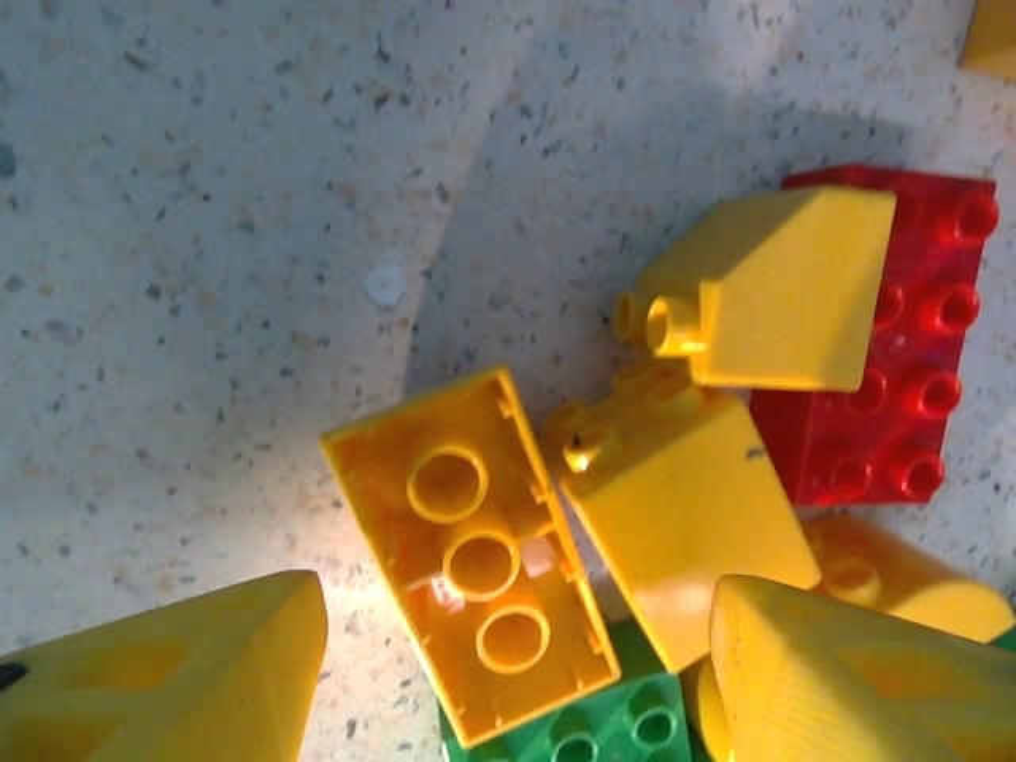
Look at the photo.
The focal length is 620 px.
Question: The yellow lego brick at (764, 294) sits toward which compass direction, east or west, if this photo was taken with the camera level and looking south?
Answer: west

Question: If you covered the half of the photo that doesn't show the yellow lego brick at (764, 294), which half would stay visible, right or left?
Answer: right

Question: If objects in the photo were listed from top to bottom, which of the yellow lego brick at (764, 294) or the green brick at (632, 721) would come later?
Answer: the green brick

Question: If a waterline drawn on the image rose steadily from its bottom edge, which of the yellow lego brick at (764, 294) or the green brick at (632, 721) would it reach last?
Answer: the yellow lego brick

